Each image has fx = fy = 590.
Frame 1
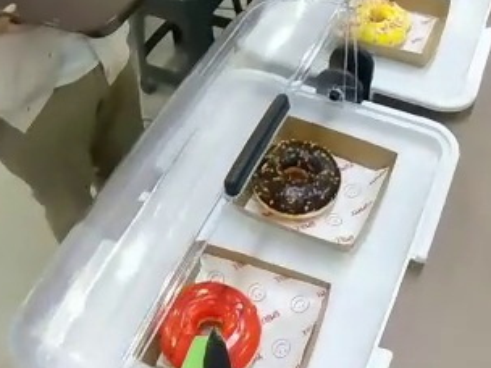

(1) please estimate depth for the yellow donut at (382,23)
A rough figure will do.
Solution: Roughly 29 inches.
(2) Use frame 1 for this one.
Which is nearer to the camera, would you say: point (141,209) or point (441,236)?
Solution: Point (141,209), I think.
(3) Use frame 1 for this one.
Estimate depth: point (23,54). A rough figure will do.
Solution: Estimated at 32 inches.
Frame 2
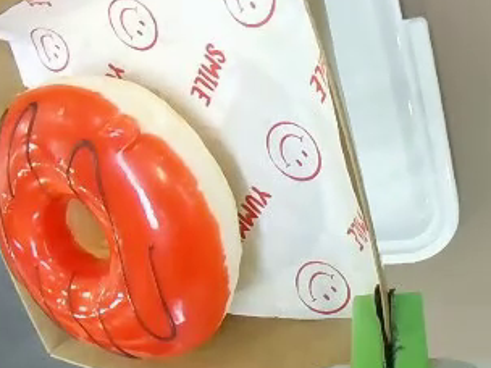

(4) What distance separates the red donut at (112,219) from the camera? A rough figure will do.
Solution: Around 6 inches.
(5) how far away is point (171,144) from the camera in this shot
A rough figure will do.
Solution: Depth: 6 inches.
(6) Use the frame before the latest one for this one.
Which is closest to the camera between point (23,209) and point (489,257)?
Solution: The closer one is point (489,257).
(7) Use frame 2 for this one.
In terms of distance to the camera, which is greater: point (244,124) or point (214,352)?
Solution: Point (214,352), by depth.
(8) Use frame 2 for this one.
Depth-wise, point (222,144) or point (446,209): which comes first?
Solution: Pretty sure it's point (222,144).
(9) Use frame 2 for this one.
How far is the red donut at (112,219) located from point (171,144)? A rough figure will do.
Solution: Approximately 1 inch.
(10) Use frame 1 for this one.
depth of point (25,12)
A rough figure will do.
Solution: It's about 23 inches away.
